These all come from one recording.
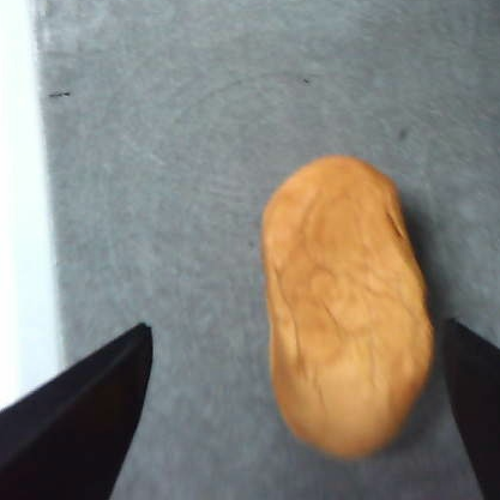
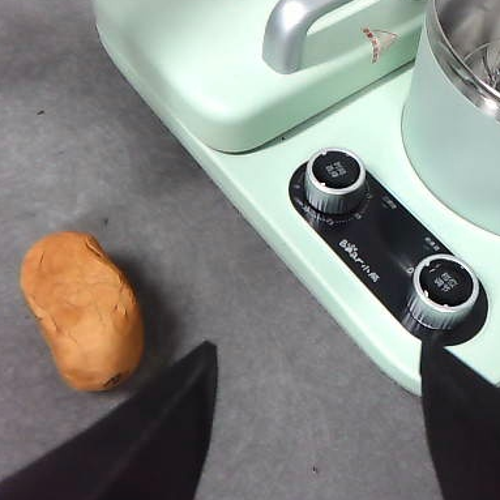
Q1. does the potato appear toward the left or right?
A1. left

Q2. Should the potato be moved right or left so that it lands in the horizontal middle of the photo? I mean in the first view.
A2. left

